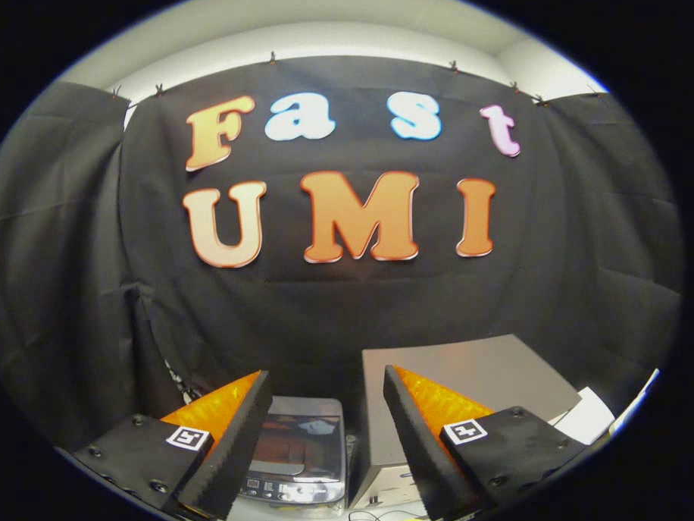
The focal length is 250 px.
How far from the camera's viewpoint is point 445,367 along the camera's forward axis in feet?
1.368

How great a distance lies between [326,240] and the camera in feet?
2.560

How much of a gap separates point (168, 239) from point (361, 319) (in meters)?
0.814

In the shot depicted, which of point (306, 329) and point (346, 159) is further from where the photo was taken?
point (306, 329)

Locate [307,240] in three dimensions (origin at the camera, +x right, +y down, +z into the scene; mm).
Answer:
(-123, -73, 780)

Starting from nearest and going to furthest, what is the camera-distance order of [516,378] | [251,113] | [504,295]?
[516,378] → [251,113] → [504,295]

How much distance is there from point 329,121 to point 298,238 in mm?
482

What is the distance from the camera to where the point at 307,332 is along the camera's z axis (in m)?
0.844

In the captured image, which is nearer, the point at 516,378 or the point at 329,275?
the point at 516,378

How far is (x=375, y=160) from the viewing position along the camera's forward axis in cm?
74.9

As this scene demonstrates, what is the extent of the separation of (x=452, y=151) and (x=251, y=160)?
70.1cm

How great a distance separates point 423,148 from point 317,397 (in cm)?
117.9

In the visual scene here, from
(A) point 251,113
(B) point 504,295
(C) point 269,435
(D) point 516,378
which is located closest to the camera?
(D) point 516,378

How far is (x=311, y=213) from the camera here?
2.508 ft

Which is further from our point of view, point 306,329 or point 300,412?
point 306,329

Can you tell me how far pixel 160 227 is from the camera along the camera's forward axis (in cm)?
76.2

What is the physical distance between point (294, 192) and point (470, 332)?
34.60 inches

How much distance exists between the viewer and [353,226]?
30.50 inches

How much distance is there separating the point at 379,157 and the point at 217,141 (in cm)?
57.8

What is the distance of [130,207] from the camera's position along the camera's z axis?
68.9 cm

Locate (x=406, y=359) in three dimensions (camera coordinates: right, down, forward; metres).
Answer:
(0.125, 0.228, 0.458)

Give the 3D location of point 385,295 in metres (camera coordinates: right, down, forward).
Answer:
(0.130, 0.133, 0.825)

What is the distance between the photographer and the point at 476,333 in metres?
0.867
